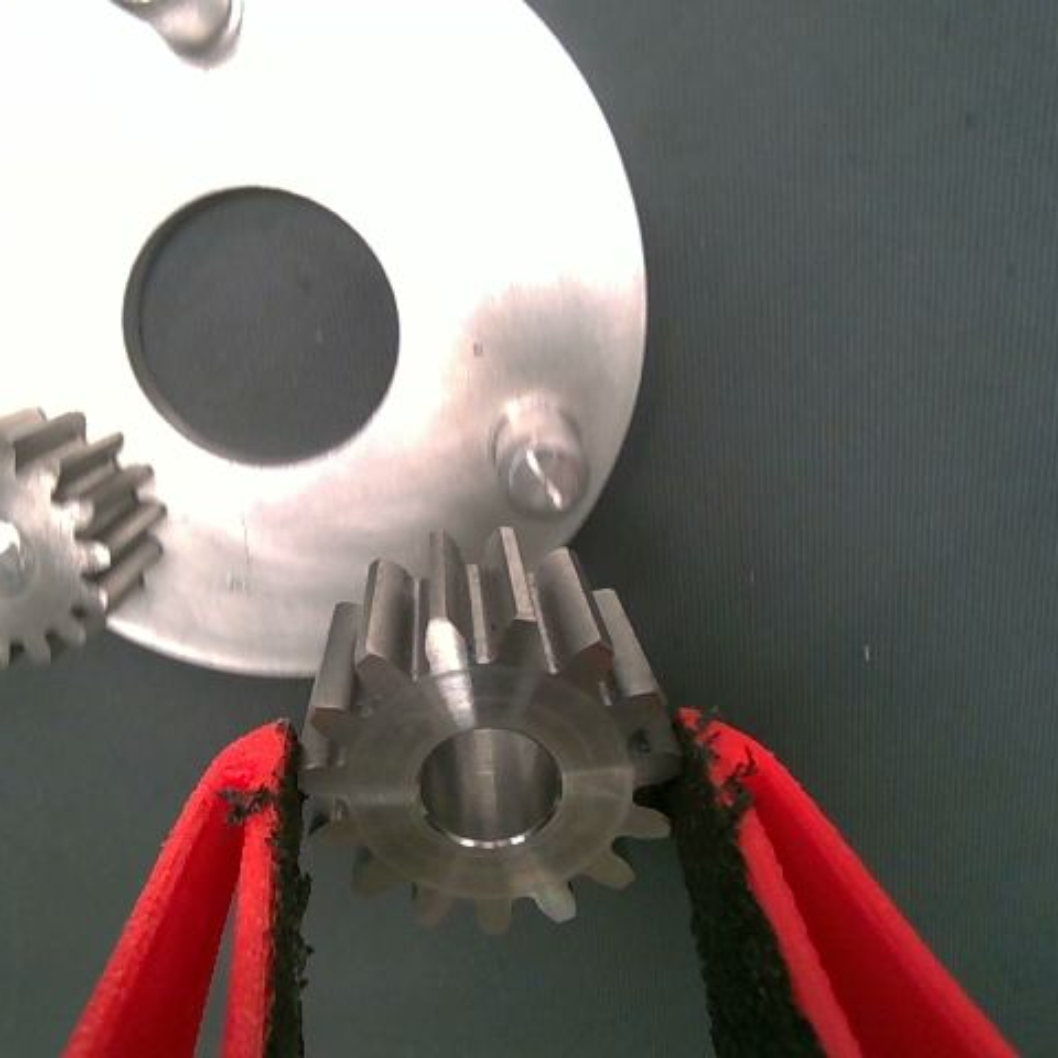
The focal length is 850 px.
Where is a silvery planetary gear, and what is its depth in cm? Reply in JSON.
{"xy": [488, 726], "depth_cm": 8.5}
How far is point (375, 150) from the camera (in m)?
0.14
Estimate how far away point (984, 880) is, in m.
0.19
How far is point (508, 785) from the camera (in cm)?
9.4
